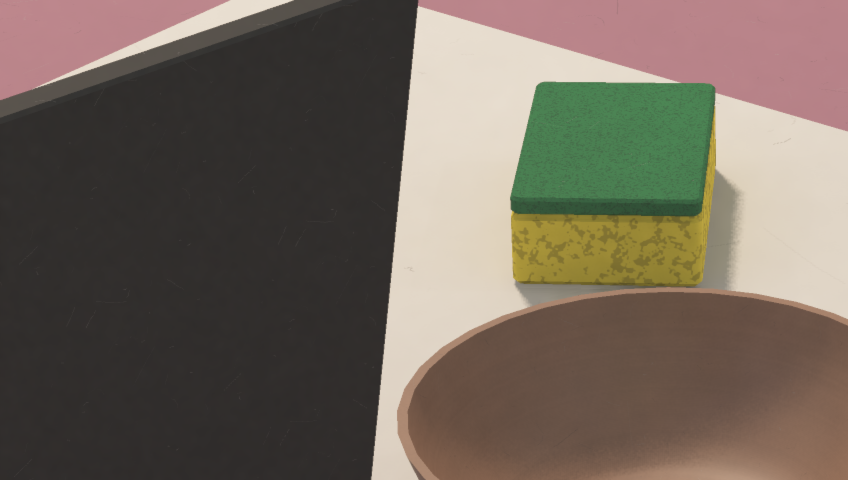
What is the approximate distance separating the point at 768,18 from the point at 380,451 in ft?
1.180

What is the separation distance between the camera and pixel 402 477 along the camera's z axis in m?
1.051

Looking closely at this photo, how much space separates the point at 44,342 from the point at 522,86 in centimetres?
49.0

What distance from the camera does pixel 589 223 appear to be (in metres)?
1.147

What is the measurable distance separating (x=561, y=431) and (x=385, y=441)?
0.060 metres

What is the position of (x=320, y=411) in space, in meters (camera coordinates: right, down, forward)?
(-0.027, 0.045, 0.923)

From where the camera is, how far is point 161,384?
876 mm

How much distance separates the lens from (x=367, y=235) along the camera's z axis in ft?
2.950

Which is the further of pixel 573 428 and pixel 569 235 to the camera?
pixel 569 235

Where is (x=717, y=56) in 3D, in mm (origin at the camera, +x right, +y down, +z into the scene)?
(110, -69, 1328)

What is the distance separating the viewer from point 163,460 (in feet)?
2.925

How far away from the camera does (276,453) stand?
3.018 feet

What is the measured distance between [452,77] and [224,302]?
452mm

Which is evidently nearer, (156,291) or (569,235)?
(156,291)

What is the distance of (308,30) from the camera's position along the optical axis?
0.846m

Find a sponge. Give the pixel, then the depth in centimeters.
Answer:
[615, 184], 115.3 centimeters

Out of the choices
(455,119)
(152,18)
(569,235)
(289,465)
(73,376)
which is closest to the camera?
(73,376)

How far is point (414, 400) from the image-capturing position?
1001 millimetres
